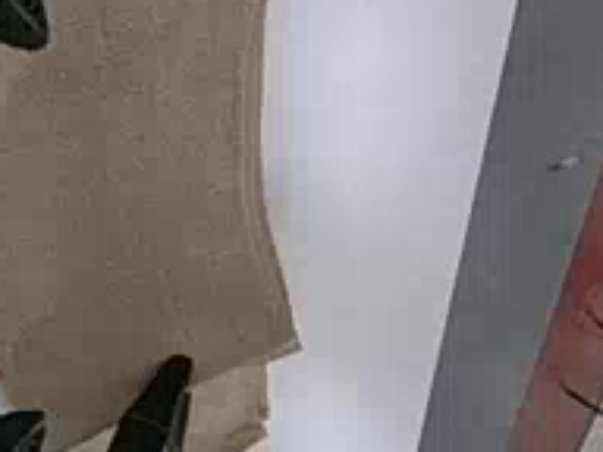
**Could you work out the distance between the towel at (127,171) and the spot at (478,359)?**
~2.58 m

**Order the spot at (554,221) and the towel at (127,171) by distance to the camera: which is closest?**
the towel at (127,171)

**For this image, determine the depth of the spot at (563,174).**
~2.28 m

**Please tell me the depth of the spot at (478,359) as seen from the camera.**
~2.73 m

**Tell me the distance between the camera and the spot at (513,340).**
~2.82 m

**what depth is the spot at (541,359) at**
~3.13 m

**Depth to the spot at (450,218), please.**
~0.57 m

